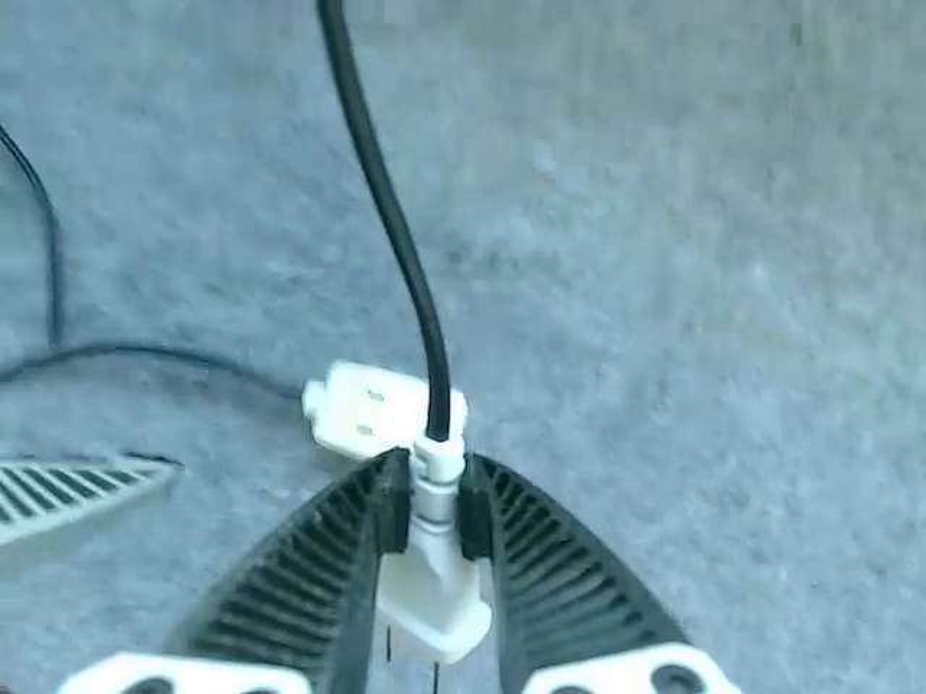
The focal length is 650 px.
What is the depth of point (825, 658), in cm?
22.3
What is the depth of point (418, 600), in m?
0.13
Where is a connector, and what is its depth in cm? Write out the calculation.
Position in the image: (368, 411)
Edges: (354, 458), (372, 368)
Span in the image = √((372 - 354)² + (458 - 368)²) = 92 px
Real span ≈ 3.1 cm
Distance from the camera = focal length · real span / span in the image = 650 · 3.1 / 92 = 21.9 cm
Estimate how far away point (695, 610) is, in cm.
22.6
